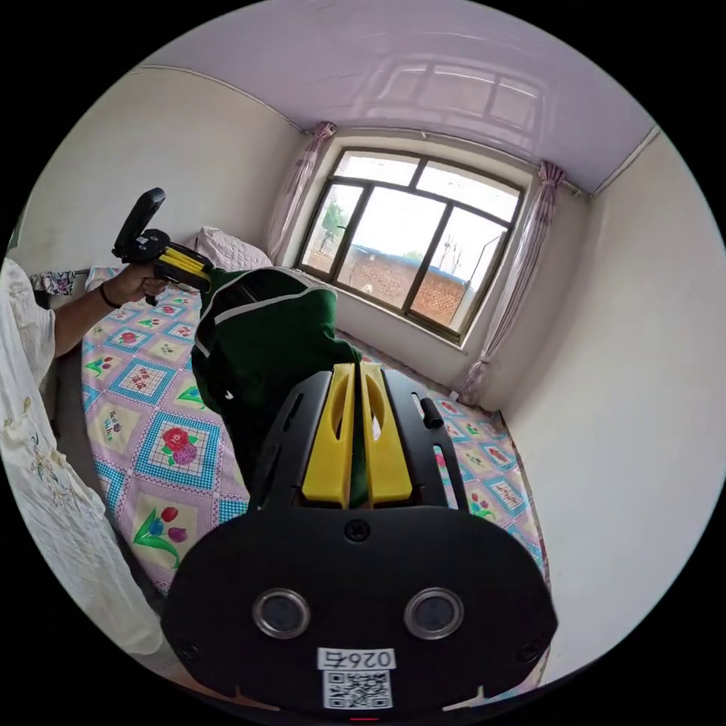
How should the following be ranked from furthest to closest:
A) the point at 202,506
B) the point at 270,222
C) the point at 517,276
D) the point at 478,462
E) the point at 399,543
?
the point at 270,222, the point at 517,276, the point at 478,462, the point at 202,506, the point at 399,543

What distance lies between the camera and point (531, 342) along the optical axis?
70.81 inches

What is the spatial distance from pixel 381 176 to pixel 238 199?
6.172 feet

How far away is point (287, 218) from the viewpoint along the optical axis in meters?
2.474

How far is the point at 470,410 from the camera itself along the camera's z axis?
2.034 metres

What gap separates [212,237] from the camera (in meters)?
1.818

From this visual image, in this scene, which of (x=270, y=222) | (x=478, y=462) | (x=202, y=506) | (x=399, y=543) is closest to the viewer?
(x=399, y=543)

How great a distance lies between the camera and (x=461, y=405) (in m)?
2.054

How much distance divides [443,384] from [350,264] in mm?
1952

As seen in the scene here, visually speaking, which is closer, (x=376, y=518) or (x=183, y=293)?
(x=376, y=518)

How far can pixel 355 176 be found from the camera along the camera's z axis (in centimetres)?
228.8

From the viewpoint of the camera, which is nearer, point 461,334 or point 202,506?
point 202,506

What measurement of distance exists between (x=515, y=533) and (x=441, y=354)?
1836 mm

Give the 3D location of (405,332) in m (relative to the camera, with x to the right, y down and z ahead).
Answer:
(0.478, -0.351, 2.370)

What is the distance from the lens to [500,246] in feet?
6.170

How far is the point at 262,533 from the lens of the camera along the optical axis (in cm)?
4.1

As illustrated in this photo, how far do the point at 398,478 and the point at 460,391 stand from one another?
233.2 cm

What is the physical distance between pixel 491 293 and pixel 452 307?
0.539 m

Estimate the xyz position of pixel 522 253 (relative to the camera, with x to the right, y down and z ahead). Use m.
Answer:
(1.545, -1.074, 1.569)

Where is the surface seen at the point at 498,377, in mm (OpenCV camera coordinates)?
(1455, 144, 2027)

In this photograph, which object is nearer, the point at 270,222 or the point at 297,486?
the point at 297,486

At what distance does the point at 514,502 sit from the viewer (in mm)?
944

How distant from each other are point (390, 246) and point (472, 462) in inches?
97.49
